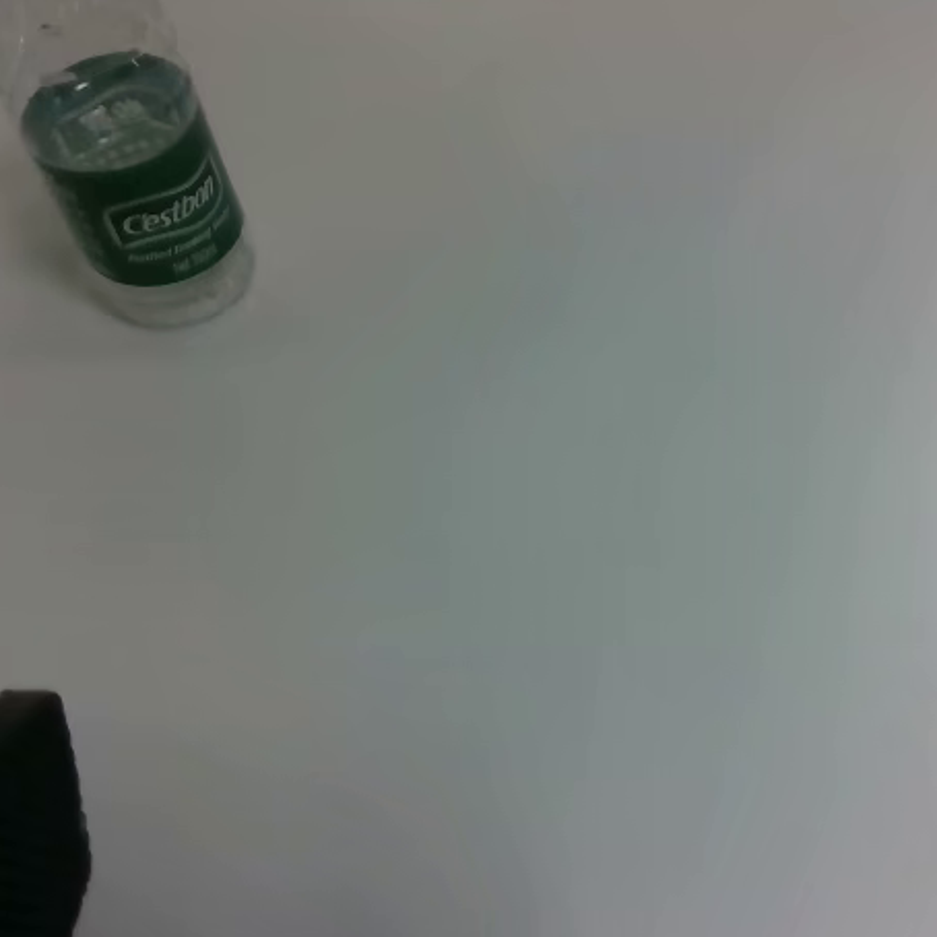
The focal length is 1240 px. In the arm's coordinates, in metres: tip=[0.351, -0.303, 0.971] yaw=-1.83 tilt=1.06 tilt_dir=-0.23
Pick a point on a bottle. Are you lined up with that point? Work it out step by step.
Bottle: pixel (126, 168)
Going straight down, the gripper lands: below the picture
Error right in the picture ≈ -0.143 m
Error up in the picture ≈ 0.257 m
Picture right, in the arm's axes = (cos(yaw), sin(yaw)) = (cos(-1.83), sin(-1.83)) = (-0.256, -0.967)
Picture up, in the arm's axes = (-sin(yaw), cos(yaw)) = (0.967, -0.256)
Move = error right × picture right + error up × picture up = -0.143 × (-0.256, -0.967) + 0.257 × (0.967, -0.256) = (0.285, 0.072) m
Target = tip + move = (0.351, -0.303) + (0.285, 0.072) = (0.636, -0.231) m
Length of the move = √(0.285² + 0.072²) = 0.294 m
Lined up (within 0.02 m)? 0.294 ≥ 0.02, so no
